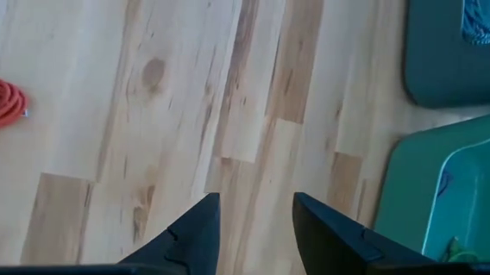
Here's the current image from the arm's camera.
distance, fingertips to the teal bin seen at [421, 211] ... 9 in.
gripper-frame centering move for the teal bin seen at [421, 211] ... Right: 6 in, down: 3 in.
